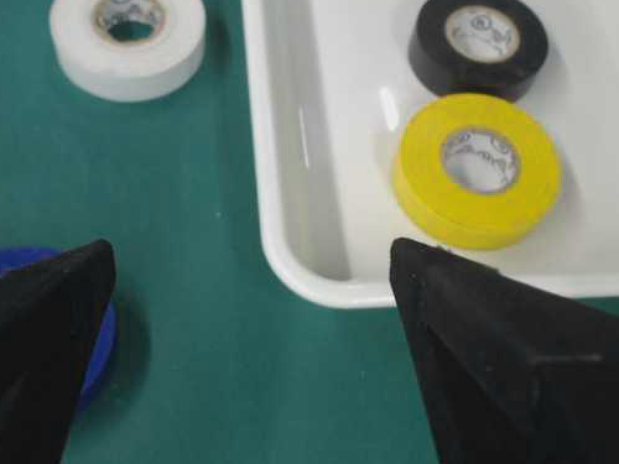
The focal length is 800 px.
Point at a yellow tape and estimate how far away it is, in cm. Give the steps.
Location: (482, 129)
Opposite edges: (416, 114), (531, 228)
Size in the image = sqrt((531 - 416)^2 + (228 - 114)^2) = 162 px
Actual size: about 7.5 cm
Depth = focal length * actual size / size in the image = 800 * 7.5 / 162 = 37.0 cm
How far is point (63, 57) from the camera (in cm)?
38.9
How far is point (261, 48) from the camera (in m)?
0.36
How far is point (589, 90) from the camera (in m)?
0.42
